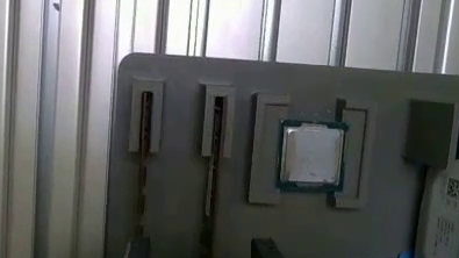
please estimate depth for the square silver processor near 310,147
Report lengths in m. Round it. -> 0.24 m.
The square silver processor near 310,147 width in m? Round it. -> 0.03 m.
